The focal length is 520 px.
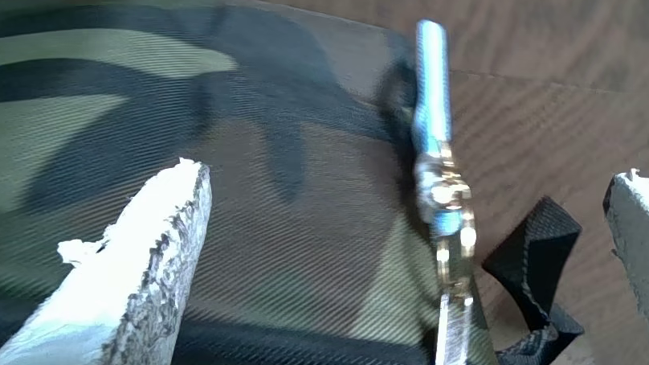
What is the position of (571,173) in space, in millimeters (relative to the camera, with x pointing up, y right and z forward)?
(5, 142, 287)

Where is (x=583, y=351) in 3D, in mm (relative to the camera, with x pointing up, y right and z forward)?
(-146, 224, 418)

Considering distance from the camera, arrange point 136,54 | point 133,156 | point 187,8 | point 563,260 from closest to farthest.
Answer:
point 133,156 < point 136,54 < point 187,8 < point 563,260

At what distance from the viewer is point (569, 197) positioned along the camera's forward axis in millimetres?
299

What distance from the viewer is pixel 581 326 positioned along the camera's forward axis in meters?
0.391

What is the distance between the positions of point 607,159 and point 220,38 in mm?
218

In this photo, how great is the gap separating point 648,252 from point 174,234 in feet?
0.299

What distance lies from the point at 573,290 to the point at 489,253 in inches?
3.26

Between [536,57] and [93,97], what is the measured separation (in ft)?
0.629

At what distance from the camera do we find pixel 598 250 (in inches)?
13.00

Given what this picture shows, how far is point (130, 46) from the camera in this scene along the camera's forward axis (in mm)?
176

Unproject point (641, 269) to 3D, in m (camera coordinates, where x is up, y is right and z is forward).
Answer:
(-0.017, 0.064, 0.098)

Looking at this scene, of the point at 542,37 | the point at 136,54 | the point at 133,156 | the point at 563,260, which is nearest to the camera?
the point at 133,156

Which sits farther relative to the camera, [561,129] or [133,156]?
[561,129]

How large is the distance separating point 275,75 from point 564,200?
0.204m

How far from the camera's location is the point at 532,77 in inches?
9.78

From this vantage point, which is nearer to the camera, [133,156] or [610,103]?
[133,156]

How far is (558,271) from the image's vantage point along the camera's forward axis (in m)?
0.304

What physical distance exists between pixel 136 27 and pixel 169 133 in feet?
0.167

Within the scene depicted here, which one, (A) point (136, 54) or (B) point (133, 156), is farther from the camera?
(A) point (136, 54)

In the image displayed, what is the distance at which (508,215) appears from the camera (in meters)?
0.311

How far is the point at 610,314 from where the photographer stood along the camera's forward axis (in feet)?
1.247

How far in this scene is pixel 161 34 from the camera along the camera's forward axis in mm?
186
